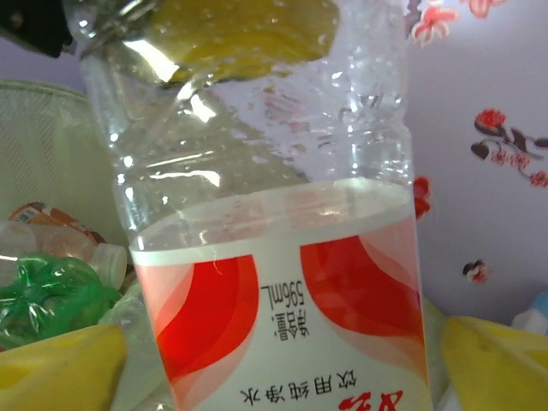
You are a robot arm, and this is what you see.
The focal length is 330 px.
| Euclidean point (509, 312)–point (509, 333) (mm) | 553 |
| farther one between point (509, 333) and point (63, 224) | point (63, 224) |
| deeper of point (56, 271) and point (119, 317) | point (56, 271) |
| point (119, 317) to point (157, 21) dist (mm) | 149 |
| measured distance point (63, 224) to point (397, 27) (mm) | 489 |
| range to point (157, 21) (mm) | 97 |
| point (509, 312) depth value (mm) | 515 |
